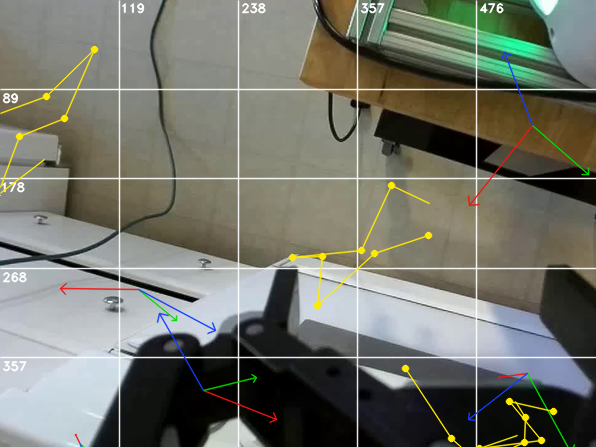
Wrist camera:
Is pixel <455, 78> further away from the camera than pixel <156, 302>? no
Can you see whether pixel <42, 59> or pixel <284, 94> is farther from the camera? pixel <42, 59>
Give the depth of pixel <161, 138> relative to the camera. 1.43m
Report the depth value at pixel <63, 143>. 1.55m
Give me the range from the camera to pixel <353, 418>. 0.08m
